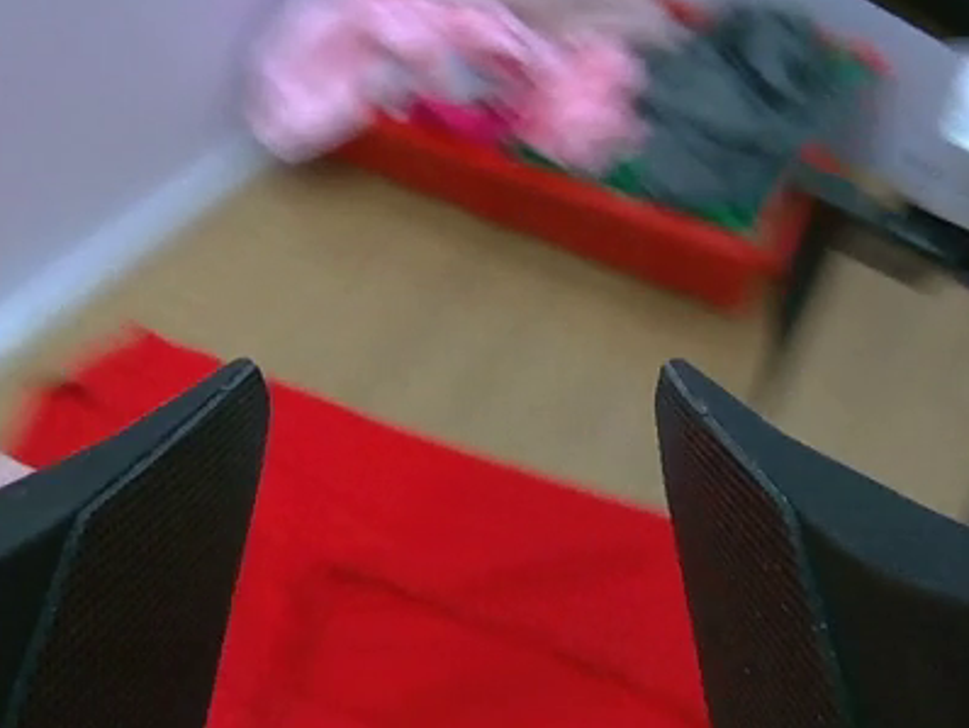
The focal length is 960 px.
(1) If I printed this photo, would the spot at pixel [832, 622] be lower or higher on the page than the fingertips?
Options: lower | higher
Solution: lower
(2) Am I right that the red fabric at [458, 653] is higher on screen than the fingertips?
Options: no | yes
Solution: no
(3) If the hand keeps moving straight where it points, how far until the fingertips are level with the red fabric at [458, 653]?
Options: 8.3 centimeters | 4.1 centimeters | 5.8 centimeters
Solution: 8.3 centimeters
